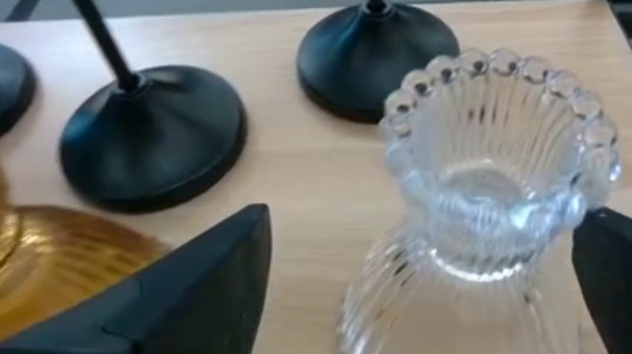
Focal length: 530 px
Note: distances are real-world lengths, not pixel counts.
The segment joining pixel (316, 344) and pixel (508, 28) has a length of 6.7 inches.
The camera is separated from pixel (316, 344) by 6.4 inches.
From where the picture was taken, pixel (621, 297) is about 3.4 inches away.
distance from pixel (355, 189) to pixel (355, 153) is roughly 0.7 inches
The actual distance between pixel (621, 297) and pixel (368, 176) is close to 4.7 inches.
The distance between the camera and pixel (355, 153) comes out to 8.1 inches.
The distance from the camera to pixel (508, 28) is 9.5 inches.
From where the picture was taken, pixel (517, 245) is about 3.3 inches away.
